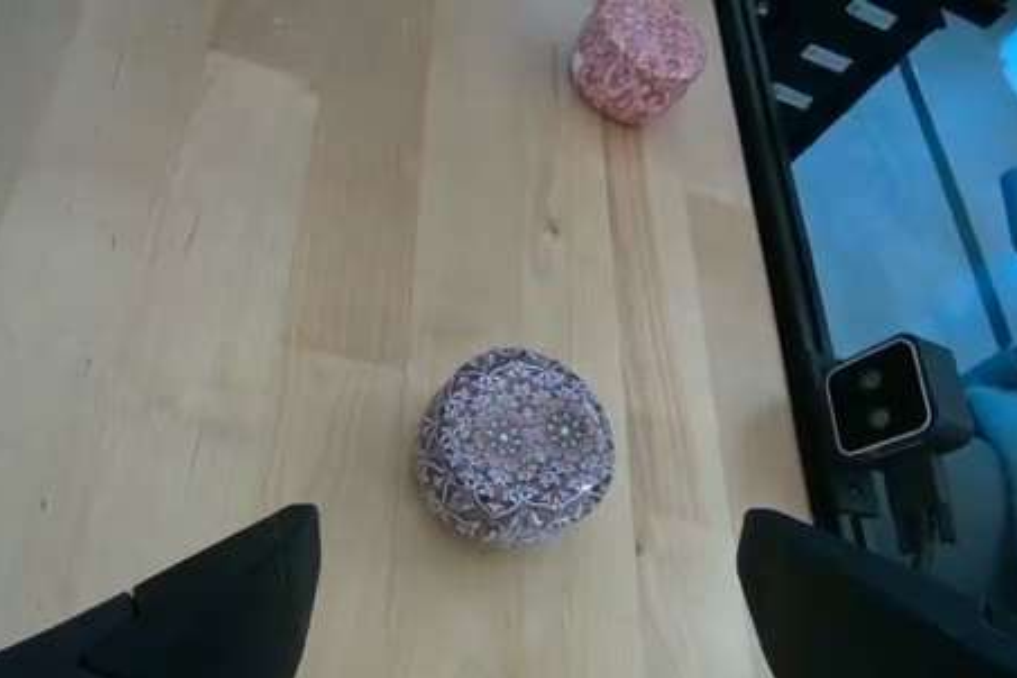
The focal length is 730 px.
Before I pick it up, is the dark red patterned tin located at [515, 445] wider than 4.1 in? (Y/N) N
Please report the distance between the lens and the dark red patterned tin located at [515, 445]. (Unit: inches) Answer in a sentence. Relative to the camera, the dark red patterned tin located at [515, 445] sits at a depth of 9.1 in.
